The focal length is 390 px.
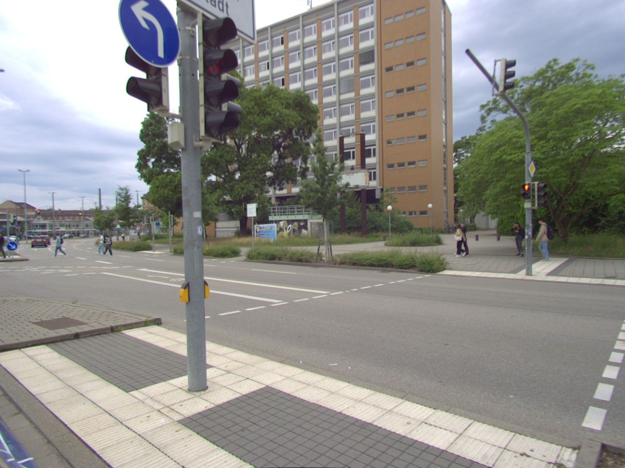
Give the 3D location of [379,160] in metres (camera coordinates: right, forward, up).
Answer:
(10.39, 60.85, 11.06)

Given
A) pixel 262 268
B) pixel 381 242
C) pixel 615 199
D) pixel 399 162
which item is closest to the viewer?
pixel 262 268

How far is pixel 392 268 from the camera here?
1706 centimetres

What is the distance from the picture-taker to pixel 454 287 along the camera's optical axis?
1191 centimetres

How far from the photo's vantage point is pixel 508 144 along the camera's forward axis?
63.9 ft

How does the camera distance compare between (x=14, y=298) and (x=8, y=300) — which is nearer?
(x=8, y=300)

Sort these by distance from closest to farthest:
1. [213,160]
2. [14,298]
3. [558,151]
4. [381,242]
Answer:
[14,298], [558,151], [381,242], [213,160]

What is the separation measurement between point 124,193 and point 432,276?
3733 centimetres

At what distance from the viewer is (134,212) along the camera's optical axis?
41.9 meters

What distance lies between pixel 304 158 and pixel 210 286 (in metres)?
33.6

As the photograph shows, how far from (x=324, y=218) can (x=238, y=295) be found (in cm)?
995

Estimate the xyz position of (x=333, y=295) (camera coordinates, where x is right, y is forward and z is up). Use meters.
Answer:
(0.56, 10.32, -1.59)

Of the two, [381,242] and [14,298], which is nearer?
[14,298]

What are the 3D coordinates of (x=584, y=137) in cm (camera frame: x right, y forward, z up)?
(1018, 1485, 354)

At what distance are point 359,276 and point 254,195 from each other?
27.9 m

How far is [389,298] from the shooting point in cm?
986

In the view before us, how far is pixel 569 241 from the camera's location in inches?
811

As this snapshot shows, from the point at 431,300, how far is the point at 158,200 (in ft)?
123

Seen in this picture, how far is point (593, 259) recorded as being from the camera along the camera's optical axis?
17.3 m

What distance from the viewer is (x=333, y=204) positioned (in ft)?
62.2

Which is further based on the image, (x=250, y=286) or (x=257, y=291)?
(x=250, y=286)

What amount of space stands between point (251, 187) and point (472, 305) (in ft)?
113

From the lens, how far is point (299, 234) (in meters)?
35.6
